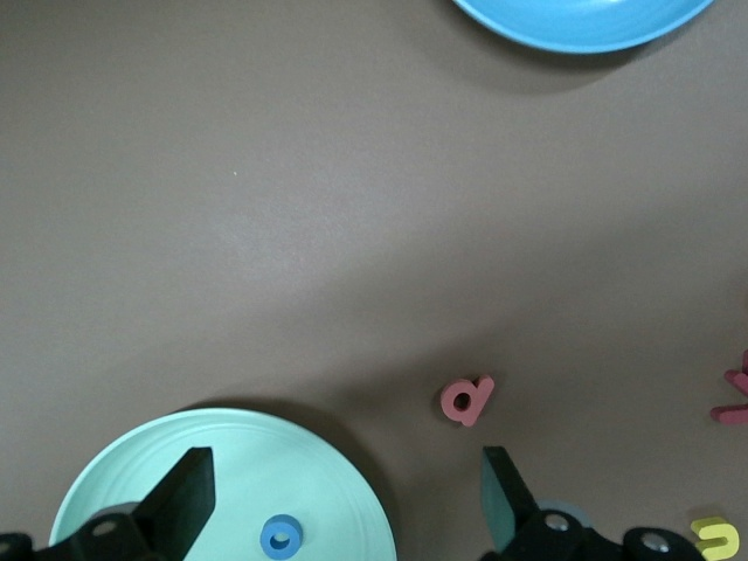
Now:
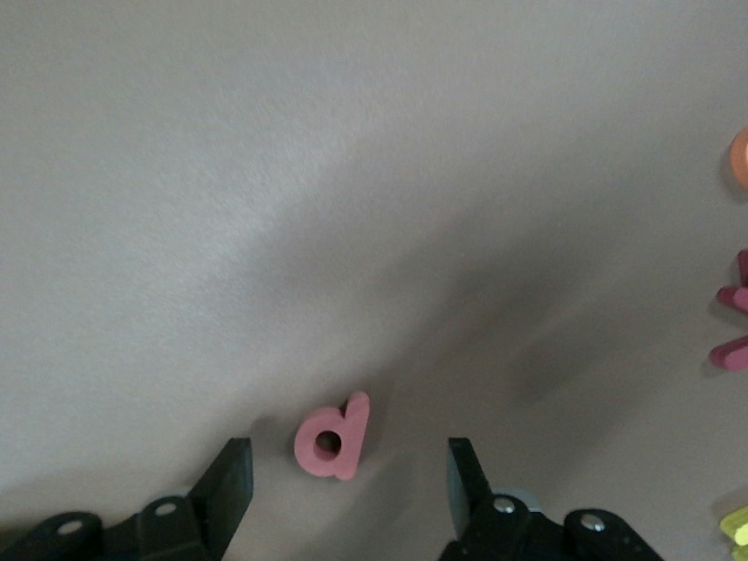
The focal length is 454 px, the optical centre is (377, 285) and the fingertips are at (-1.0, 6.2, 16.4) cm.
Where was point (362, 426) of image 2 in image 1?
[486, 395]
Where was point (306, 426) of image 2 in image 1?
[452, 387]
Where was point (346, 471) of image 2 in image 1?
[469, 421]
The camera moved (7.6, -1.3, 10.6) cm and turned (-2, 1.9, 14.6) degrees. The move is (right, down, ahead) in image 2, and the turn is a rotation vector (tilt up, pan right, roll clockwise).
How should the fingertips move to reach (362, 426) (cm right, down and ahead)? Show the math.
Same point in image 1: (486, 395)
Lens distortion: small
Without the rotation = (486, 395) rotated by (2, -1.9, -14.6) degrees = (491, 349)
Parallax in x = 491 − 362 = 129 px
Pixels from centre = 491 − 377 = 114 px
Depth = (focal length × move right − pixels from centre × move ahead) / parallax = (454 × 7.6 − 114 × 10.6) / 129 = (3450.4 − 1208.4) / 129 = 2242 / 129 = 17.4 cm
Right of the camera = (x − centre x) × depth / focal length = (362 − 377) × 17.4 / 454 = -0.6 cm
Down from the camera = (y − centre y) × depth / focal length = (426 − 285) × 17.4 / 454 = 5.4 cm
From the fingertips = (right, down, depth) − fingertips = (-0.6, 5.4, 17.4) − (-1.0, 6.2, 16.4) = (0.4, -0.8, 1.0) cm
Between the fingers? maybe
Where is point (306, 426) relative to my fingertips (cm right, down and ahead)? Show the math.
Same point in image 1: (452, 387)
Lens distortion: small
Without the rotation = (452, 387) rotated by (2, -1.9, -14.6) degrees = (457, 350)
Parallax in x = 457 − 306 = 151 px
Pixels from centre = 457 − 377 = 80 px
Depth = (focal length × move right − pixels from centre × move ahead) / parallax = (454 × 7.6 − 80 × 10.6) / 151 = (3450.4 − 848) / 151 = 2602.4 / 151 = 17.2 cm
Right of the camera = (x − centre x) × depth / focal length = (306 − 377) × 17.2 / 454 = -2.7 cm
Down from the camera = (y − centre y) × depth / focal length = (426 − 285) × 17.2 / 454 = 5.3 cm
From the fingertips = (right, down, depth) − fingertips = (-2.7, 5.3, 17.2) − (-1.0, 6.2, 16.4) = (-1.7, -0.9, 0.8) cm
Between the fingers? maybe
